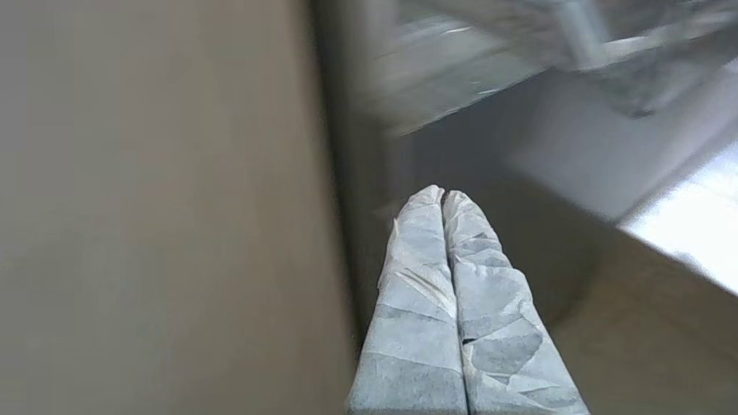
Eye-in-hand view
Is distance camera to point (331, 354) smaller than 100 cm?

Yep

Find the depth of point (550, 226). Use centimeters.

82.3

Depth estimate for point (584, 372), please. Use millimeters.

1009

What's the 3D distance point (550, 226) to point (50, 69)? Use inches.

29.1

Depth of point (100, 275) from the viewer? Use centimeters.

44.0

